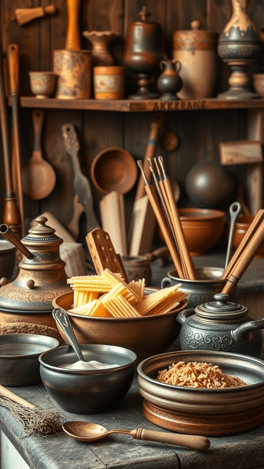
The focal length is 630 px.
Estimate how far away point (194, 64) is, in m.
2.674
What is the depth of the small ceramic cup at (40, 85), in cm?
252.5
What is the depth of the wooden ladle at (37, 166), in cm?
269.1
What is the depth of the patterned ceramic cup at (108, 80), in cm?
255.3
